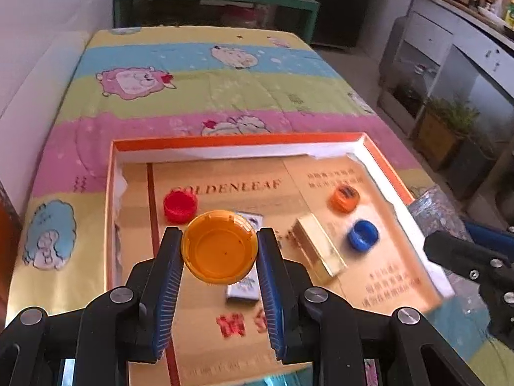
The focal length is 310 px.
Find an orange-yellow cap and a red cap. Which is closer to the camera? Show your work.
Orange-yellow cap: pixel (220, 241), depth ≈ 11.7 cm
Red cap: pixel (178, 203), depth ≈ 26.7 cm
Compare the depths: 11.7 < 26.7
Answer: orange-yellow cap
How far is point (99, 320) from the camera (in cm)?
6.3
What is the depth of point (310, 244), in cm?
24.4
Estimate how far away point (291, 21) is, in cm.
216.1
